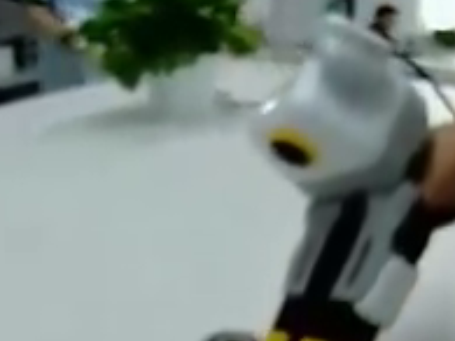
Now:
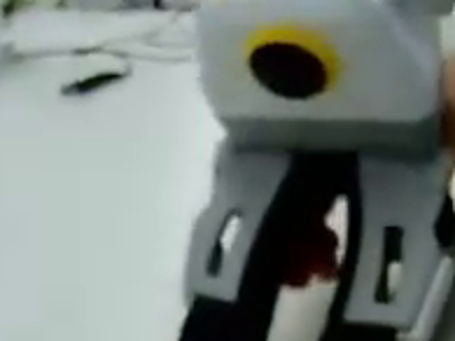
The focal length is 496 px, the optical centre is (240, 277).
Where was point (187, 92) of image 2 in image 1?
hidden
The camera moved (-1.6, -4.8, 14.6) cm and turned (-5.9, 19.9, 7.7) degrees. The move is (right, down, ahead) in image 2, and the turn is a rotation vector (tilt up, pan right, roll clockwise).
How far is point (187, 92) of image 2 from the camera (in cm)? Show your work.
Same point in image 1: hidden, so can't triangulate
Estimated depth ≈ 60.0 cm
